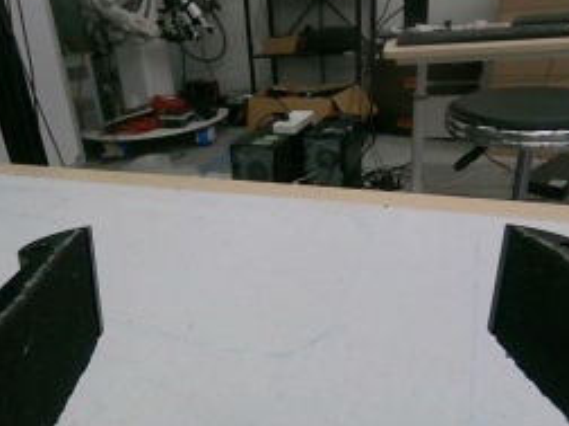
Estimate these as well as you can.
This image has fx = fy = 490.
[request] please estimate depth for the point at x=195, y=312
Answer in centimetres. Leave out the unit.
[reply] 28.6
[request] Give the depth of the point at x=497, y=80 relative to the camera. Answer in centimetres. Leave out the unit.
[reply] 237.5
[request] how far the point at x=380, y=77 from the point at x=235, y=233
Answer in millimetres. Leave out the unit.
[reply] 2688
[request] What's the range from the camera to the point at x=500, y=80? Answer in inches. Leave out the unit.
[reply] 93.3
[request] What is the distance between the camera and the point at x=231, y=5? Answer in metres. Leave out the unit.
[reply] 3.331
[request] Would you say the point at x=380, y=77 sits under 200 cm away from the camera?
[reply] Nope
